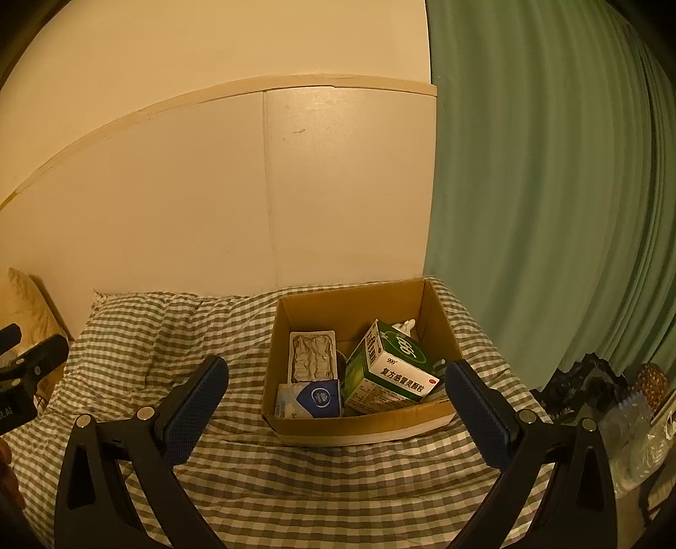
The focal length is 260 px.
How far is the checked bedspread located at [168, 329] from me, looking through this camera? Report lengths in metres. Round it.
Depth: 0.42m.
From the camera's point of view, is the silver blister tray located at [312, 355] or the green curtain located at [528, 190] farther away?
I think the green curtain.
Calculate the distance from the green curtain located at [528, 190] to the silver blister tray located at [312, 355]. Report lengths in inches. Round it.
The distance is about 27in.
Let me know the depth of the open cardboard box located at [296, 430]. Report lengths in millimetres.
The open cardboard box located at [296, 430] sits about 227mm away.
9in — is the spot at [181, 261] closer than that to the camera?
No.
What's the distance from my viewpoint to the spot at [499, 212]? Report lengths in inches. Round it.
23in.
